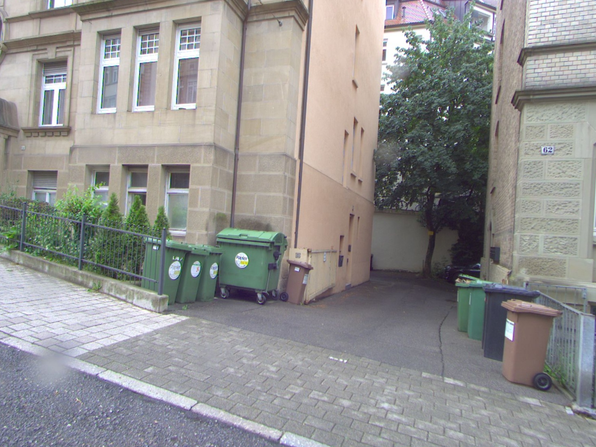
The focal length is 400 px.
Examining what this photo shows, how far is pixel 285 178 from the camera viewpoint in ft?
29.5

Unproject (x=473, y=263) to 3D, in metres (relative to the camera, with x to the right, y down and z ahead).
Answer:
(11.13, 2.44, 25.61)

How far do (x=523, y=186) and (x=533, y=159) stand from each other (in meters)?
0.49

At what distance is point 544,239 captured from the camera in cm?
730

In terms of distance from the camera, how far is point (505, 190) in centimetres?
1036

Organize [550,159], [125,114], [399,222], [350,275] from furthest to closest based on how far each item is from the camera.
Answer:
[399,222], [350,275], [125,114], [550,159]

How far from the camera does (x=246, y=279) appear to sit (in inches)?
317

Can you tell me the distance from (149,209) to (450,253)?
21.7 metres

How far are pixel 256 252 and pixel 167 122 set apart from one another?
3.55 m

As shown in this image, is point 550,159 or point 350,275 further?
point 350,275

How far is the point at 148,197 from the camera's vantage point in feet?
29.2

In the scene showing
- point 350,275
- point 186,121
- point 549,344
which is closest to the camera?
point 549,344

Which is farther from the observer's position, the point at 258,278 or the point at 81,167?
the point at 81,167

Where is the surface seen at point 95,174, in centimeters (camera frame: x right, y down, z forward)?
(-503, -116, 981)

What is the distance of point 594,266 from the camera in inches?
276

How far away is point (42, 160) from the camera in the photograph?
37.5ft

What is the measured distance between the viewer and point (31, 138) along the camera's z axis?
38.1 feet

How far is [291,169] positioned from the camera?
9348 millimetres

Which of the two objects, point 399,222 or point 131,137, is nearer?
point 131,137

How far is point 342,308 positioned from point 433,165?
10.3m

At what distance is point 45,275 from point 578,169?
9883 millimetres

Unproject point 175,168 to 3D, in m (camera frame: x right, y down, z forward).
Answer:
(-2.76, -1.19, 8.94)

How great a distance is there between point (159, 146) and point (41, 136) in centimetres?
517
